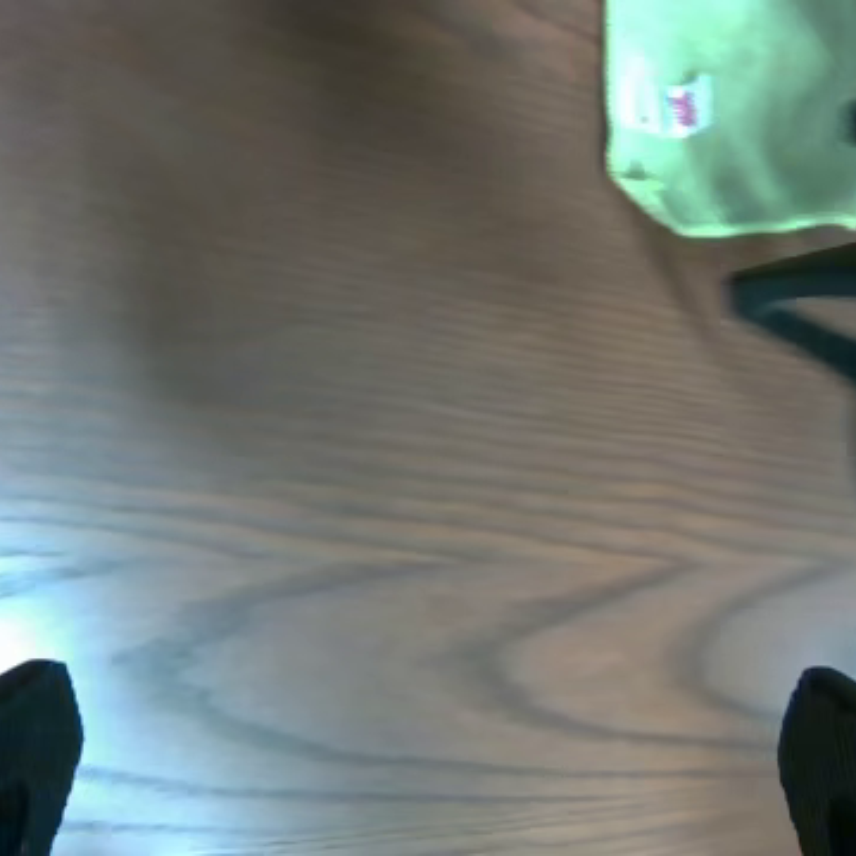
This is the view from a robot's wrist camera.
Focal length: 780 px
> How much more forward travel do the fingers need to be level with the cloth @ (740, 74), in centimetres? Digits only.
27.3
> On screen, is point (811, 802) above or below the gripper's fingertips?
below
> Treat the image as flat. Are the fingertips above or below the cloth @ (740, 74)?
below
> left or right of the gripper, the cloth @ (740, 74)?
right
